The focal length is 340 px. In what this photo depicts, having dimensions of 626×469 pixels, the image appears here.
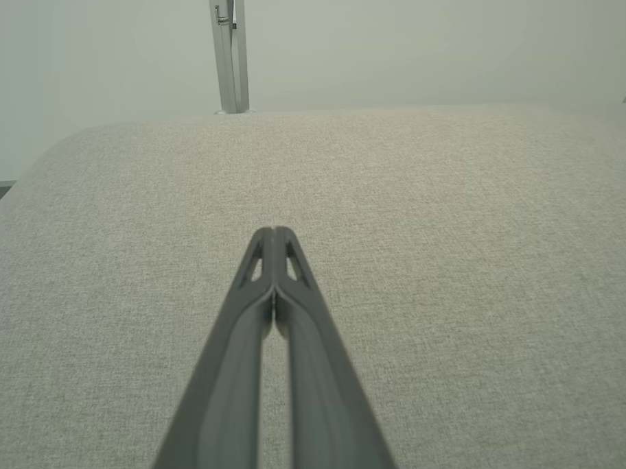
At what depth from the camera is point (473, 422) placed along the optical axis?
0.19 meters

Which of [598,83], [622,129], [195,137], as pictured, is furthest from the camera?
[598,83]

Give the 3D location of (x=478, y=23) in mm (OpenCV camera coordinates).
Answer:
(335, -430, 699)

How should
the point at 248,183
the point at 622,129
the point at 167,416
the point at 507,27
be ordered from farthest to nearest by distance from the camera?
1. the point at 507,27
2. the point at 622,129
3. the point at 248,183
4. the point at 167,416

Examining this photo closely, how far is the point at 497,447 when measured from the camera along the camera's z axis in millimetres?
188

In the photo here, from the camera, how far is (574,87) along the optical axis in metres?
0.83

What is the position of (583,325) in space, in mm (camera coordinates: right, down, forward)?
(169, 57, 231)

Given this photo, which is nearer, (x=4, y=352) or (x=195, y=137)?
(x=4, y=352)

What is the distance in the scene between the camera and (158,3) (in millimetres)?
565

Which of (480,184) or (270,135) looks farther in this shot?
(270,135)

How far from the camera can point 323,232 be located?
26.5 centimetres

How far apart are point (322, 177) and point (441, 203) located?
0.10m

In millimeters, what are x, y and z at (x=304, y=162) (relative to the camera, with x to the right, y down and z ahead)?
(-8, -72, 335)

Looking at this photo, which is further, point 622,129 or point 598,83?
point 598,83

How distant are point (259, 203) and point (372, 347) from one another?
0.478 ft

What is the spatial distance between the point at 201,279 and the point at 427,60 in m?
0.72

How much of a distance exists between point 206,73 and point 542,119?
0.58 m

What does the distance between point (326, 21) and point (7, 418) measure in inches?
29.31

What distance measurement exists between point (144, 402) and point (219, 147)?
0.27 m

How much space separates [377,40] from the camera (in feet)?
2.26

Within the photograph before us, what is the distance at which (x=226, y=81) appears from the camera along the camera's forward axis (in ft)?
2.25

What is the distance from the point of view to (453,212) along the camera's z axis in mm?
288

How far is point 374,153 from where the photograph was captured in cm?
35.0
